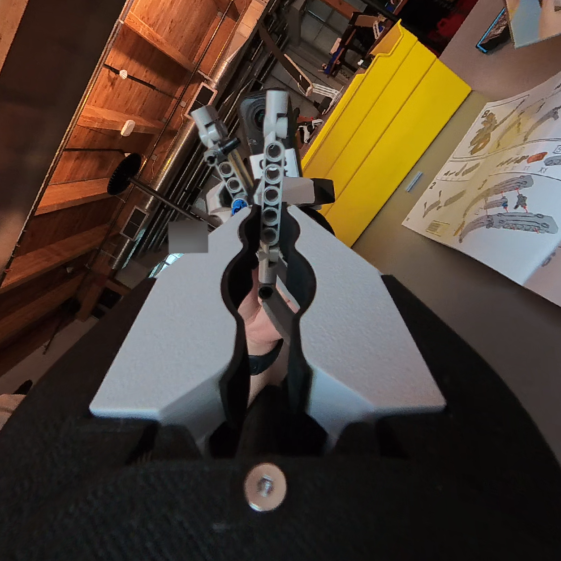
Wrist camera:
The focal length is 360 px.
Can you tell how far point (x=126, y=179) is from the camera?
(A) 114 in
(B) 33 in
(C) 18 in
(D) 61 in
A
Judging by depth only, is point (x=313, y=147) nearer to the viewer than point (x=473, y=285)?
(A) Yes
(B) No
B
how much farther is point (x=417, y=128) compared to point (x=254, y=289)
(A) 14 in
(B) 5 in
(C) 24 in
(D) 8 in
B
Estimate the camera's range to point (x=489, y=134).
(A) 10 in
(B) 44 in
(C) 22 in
A
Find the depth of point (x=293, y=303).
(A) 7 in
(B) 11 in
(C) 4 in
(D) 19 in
A
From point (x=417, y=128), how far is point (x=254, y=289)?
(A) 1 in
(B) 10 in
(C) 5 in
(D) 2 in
B
